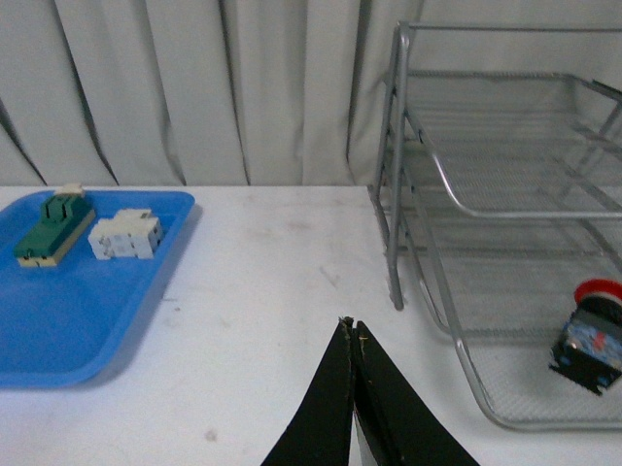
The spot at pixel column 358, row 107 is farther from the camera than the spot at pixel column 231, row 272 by 8.8 centimetres.
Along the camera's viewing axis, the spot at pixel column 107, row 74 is 53.7 centimetres out.
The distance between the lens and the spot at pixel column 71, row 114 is 57.4 centimetres.
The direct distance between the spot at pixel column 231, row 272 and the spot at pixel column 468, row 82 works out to 41.7 centimetres.
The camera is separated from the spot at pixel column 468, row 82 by 54.0 centimetres.
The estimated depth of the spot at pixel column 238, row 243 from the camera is 53.0 centimetres.
